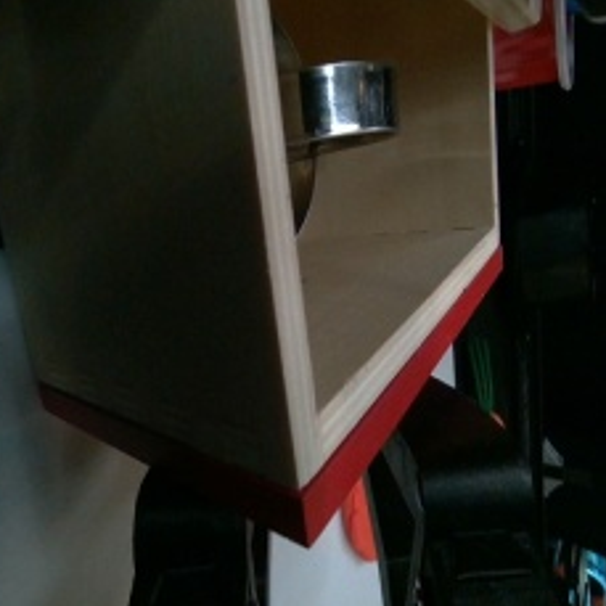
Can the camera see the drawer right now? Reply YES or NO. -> YES
